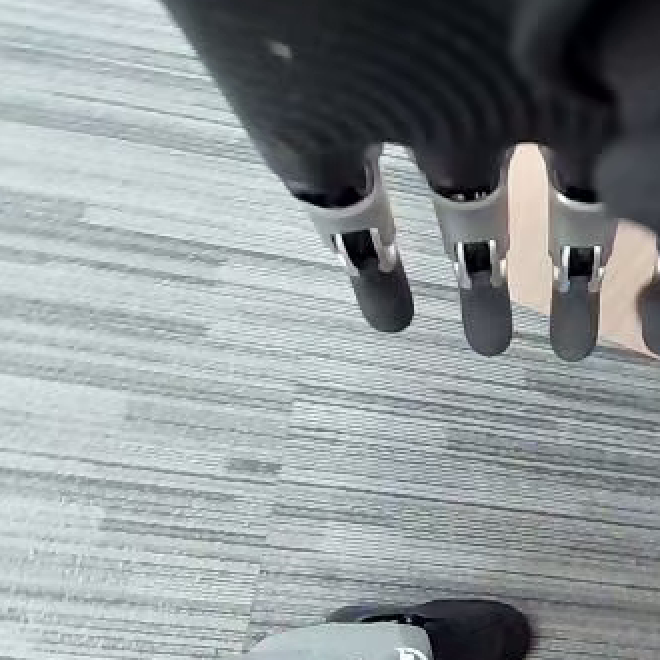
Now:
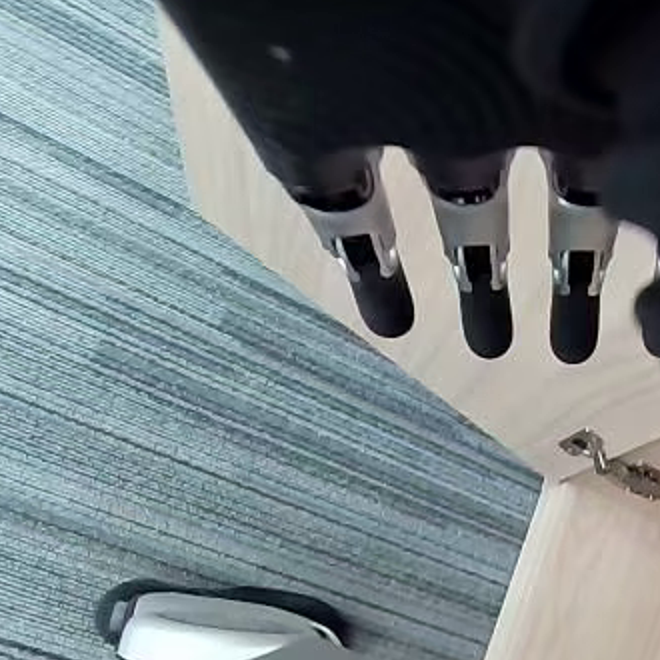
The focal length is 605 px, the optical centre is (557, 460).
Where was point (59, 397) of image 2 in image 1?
[436, 486]
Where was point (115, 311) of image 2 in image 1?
[448, 400]
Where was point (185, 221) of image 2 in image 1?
hidden
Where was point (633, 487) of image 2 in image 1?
out of view
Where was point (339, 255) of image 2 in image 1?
on the gripper
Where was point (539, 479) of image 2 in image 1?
out of view
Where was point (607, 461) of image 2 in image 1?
out of view
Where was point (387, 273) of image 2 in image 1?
on the gripper
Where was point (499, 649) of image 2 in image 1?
out of view
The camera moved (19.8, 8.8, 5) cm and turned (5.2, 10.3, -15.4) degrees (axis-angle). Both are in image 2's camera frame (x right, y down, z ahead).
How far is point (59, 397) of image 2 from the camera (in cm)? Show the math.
Match in image 1: (436, 486)
Lens distortion: small
Without the rotation = (436, 486) rotated by (-5.2, -10.3, 15.4) degrees = (307, 493)
Shift in x = 307 - 59 = 248 px
Pixels from centre = 307 - 557 = -250 px
Depth = (focal length * move right - pixels from centre * move ahead) / shift = (605 * 19.8 - (-250) * 5) / 248 = (11979 - (-1250)) / 248 = 13229 / 248 = 53.3 cm
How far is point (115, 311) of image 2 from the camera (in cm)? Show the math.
Match in image 1: (448, 400)
Lens distortion: small
Without the rotation = (448, 400) rotated by (-5.2, -10.3, 15.4) degrees = (347, 410)
Shift in x = 347 - 115 = 232 px
Pixels from centre = 347 - 557 = -210 px
Depth = (focal length * move right - pixels from centre * move ahead) / shift = (605 * 19.8 - (-210) * 5) / 232 = (11979 - (-1050)) / 232 = 13029 / 232 = 56.2 cm
